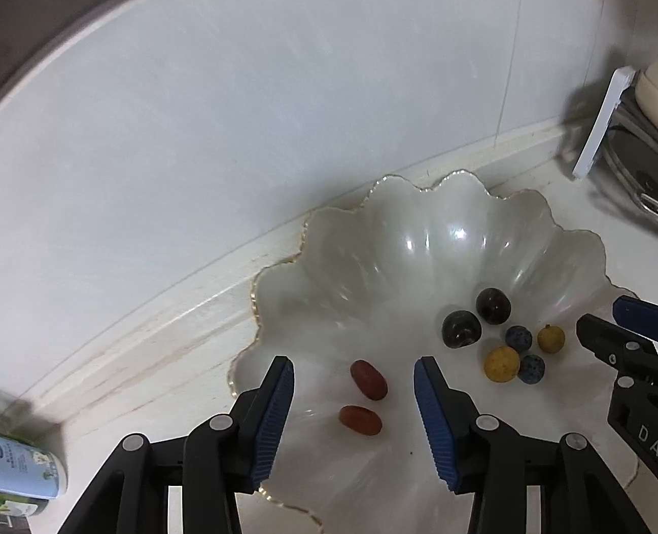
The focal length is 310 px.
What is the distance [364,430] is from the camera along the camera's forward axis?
0.187m

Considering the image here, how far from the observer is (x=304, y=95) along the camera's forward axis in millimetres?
164

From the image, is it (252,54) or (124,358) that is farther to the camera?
(124,358)

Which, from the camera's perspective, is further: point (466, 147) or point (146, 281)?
point (466, 147)

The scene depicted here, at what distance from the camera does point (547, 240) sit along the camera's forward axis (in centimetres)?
20.6

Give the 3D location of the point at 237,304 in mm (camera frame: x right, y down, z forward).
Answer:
(-77, 30, 252)

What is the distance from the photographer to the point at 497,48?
182 millimetres

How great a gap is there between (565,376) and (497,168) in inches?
8.65

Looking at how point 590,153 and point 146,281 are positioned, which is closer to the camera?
point 146,281

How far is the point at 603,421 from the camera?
134 mm

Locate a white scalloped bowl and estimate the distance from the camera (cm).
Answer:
(408, 244), 24.3 cm

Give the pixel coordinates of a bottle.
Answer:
(7, 462)

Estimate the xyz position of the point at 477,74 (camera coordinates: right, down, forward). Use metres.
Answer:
(0.117, -0.161, 0.199)

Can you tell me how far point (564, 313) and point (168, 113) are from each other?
0.988 ft

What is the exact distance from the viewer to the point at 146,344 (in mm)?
230

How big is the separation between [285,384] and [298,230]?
15.7 cm

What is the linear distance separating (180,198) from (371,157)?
5.48 inches

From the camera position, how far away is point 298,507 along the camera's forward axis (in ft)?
0.420

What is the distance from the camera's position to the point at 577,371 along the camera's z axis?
0.173 meters
